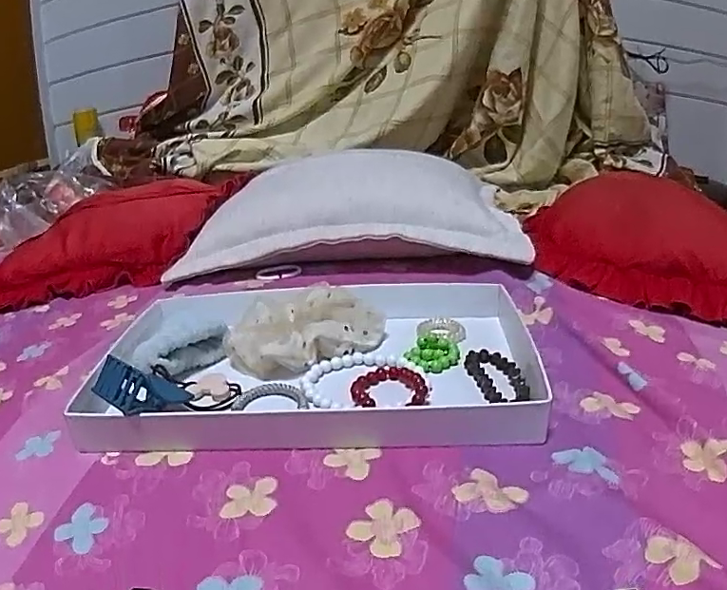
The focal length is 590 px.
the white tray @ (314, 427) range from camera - 35.9 centimeters
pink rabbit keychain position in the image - can't see any pink rabbit keychain
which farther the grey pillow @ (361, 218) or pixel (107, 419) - the grey pillow @ (361, 218)
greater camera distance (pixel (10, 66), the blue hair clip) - pixel (10, 66)
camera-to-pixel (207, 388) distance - 43.4 centimeters
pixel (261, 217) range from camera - 68.5 centimeters
